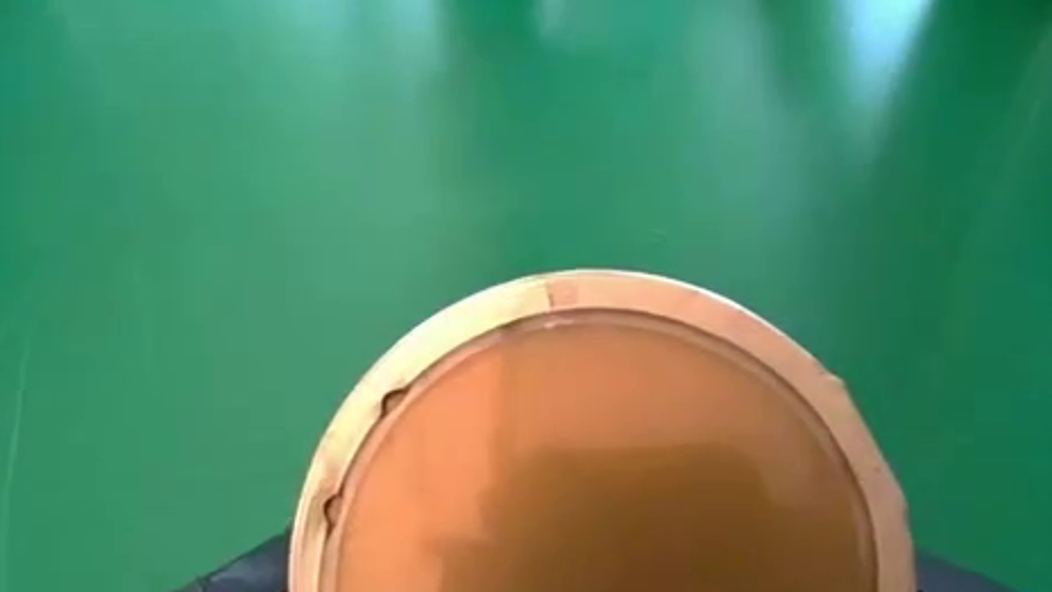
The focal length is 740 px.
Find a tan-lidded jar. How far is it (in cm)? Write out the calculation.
Position in the image: (606, 584)
Opposite edges: (295, 538), (908, 538)
Size in pixels = 908 − 295 = 613 px
Real size ≈ 6.4 cm
Distance = focal length × real size / size in pixels = 740 × 6.4 / 613 = 7.7 cm
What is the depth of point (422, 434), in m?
0.08
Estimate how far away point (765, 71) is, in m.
0.25
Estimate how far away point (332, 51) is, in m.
0.27
